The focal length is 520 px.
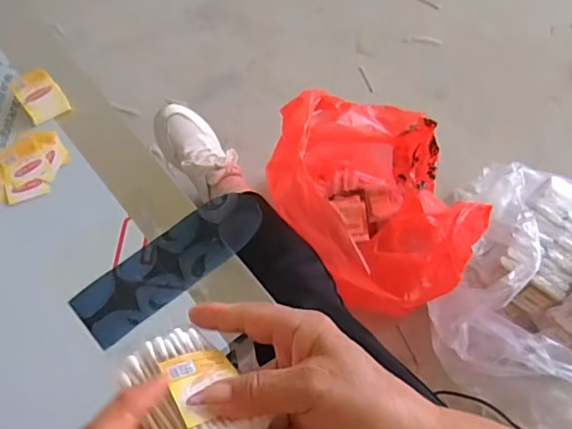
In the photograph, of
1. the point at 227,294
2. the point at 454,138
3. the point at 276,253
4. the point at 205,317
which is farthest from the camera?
the point at 454,138

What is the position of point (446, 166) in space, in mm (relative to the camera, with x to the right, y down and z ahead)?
(336, -101, 1098)

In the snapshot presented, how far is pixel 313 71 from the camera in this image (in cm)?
118.7

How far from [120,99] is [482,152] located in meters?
0.755

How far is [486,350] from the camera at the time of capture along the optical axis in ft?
2.540

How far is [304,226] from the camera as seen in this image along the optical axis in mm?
786

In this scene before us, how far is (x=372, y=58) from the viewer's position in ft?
3.890

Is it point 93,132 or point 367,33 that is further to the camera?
point 367,33

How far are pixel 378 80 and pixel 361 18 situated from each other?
0.197 m

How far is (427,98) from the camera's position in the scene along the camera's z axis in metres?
1.151

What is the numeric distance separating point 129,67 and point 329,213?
2.067 ft

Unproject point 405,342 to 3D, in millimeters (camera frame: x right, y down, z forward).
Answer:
(213, 227, 932)

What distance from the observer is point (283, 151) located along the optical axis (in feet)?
2.623

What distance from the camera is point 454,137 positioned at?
3.656 feet

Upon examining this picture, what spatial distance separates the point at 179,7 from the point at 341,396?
3.751 feet

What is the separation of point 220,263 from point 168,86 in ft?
2.336

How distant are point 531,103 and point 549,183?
460 millimetres

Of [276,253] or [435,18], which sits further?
[435,18]

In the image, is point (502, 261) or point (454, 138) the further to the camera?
point (454, 138)

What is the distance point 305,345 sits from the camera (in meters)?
0.280

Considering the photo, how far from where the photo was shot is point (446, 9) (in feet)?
4.027

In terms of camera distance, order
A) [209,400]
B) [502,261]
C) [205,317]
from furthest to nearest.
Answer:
[502,261]
[205,317]
[209,400]

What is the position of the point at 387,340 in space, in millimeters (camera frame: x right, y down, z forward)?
(184, 228, 949)
